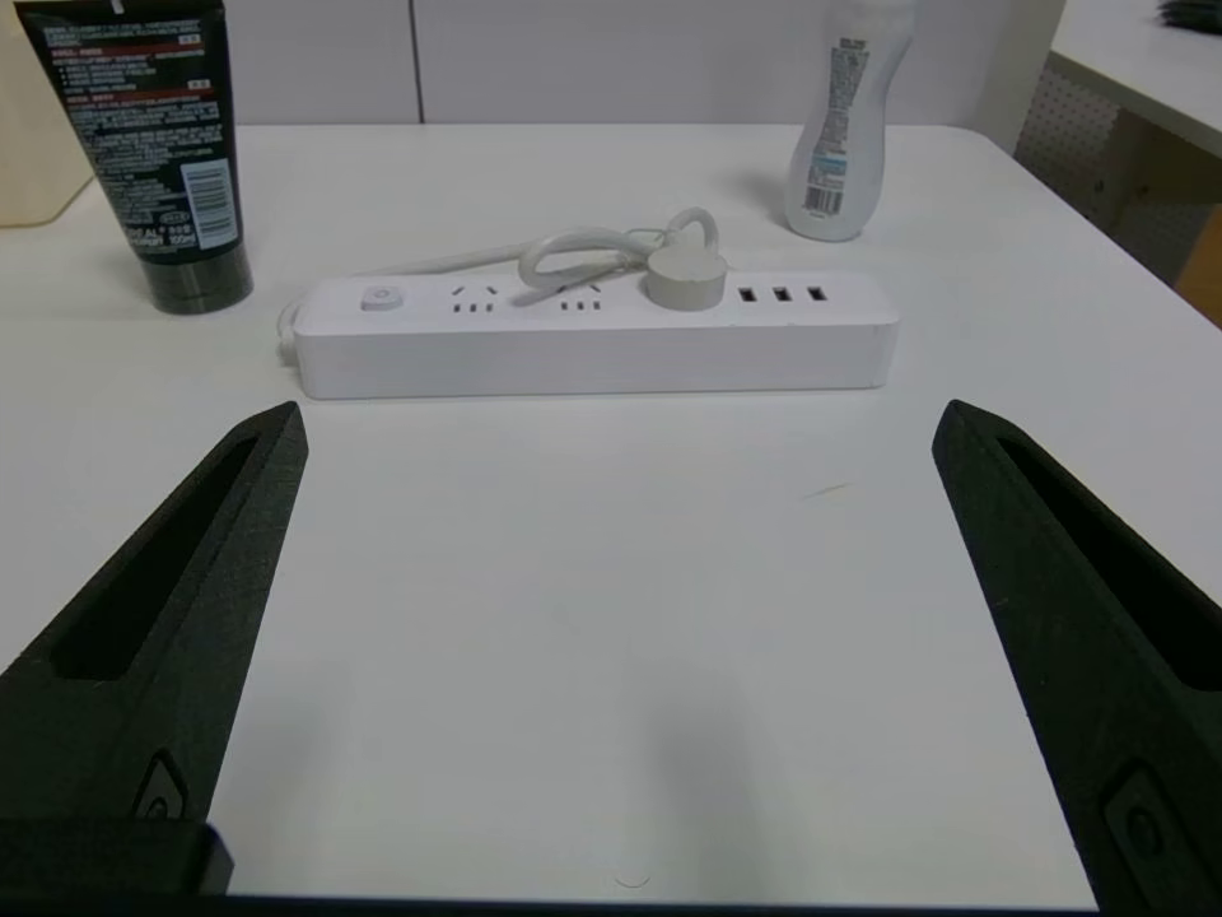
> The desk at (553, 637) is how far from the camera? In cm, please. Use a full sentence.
From the lens, the desk at (553, 637) is about 24.0 centimeters away.
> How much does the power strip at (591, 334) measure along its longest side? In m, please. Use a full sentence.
The object referred to as the power strip at (591, 334) is roughly 0.239 meters long.
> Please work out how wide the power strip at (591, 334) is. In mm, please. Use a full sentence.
The width across the power strip at (591, 334) works out to 71 millimeters.
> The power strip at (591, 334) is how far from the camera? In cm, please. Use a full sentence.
The power strip at (591, 334) lies at roughly 31.5 centimeters from the camera.
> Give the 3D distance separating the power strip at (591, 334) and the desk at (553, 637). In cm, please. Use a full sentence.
distance from the power strip at (591, 334) to the desk at (553, 637) is roughly 12.5 centimeters
